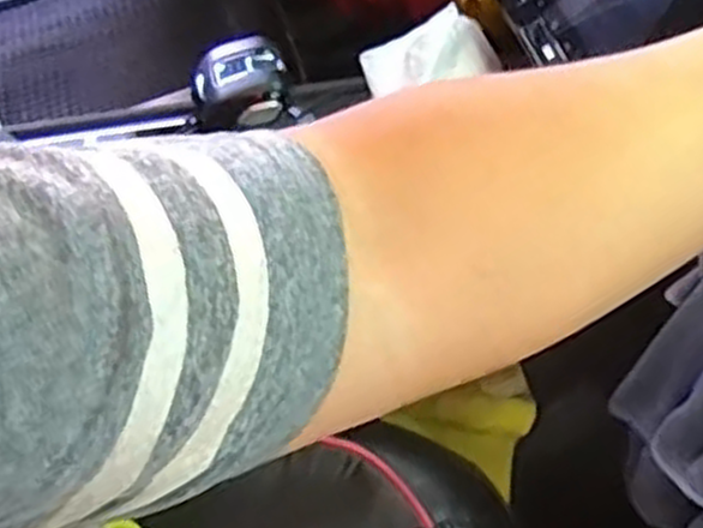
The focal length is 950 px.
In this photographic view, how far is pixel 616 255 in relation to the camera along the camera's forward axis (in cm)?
31.1

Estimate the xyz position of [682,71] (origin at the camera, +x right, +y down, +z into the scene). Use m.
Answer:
(0.119, -0.069, 0.329)

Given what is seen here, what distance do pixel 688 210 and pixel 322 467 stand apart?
1.320 feet

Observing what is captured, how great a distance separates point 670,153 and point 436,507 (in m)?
0.400

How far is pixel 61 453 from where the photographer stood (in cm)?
22.6

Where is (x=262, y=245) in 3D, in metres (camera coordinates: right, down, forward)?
(-0.024, -0.006, 0.257)

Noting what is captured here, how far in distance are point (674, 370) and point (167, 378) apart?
1.291ft

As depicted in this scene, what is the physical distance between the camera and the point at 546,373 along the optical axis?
843 mm

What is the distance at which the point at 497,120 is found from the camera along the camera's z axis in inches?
12.16

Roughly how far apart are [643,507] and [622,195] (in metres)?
0.398

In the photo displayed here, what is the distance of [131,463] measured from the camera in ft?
0.807

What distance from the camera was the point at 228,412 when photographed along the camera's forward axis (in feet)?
0.841

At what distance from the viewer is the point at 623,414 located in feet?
2.061

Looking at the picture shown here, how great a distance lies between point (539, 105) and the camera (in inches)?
12.38

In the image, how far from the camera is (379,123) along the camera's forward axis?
304mm

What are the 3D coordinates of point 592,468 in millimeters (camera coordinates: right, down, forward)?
(196, 164, 775)

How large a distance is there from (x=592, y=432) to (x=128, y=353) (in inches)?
24.23
